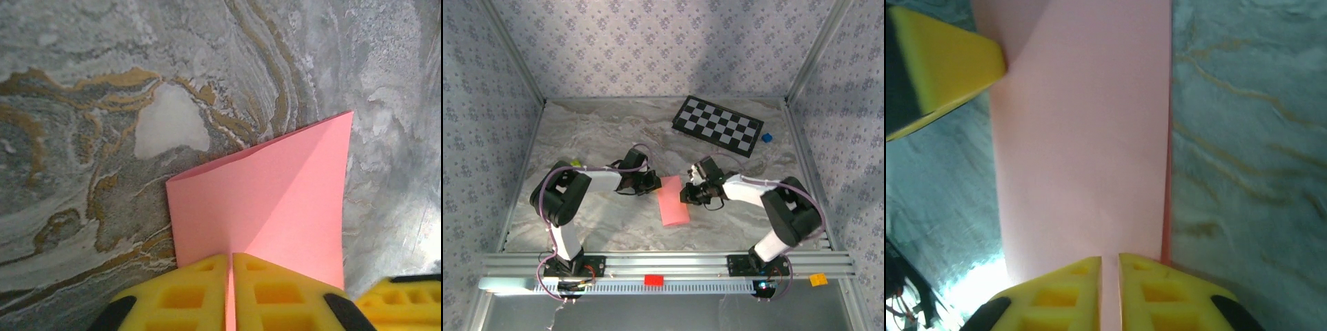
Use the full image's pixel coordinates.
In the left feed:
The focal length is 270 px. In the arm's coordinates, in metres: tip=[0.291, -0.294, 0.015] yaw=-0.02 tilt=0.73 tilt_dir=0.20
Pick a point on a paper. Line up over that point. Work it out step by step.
Paper: at (276, 200)
Spot straight below the gripper: (225, 266)
Error right in the picture: about 0.024 m
Error up in the picture: about 0.017 m
Picture right, in the arm's axes = (cos(yaw), sin(yaw)) = (cos(-0.02), sin(-0.02)) = (1.000, -0.020)
Picture up, in the arm's axes = (-sin(yaw), cos(yaw)) = (0.020, 1.000)
Move = error right * picture right + error up * picture up = 0.024 * (1.000, -0.020) + 0.017 * (0.020, 1.000) = (0.024, 0.017) m
Goal = tip + move = (0.291, -0.294) + (0.024, 0.017) = (0.315, -0.277) m
Length of the move = sqrt(0.024^2 + 0.017^2) = 0.029 m
Lined up to begin with (within 0.02 m)? 0.029 >= 0.02, so no
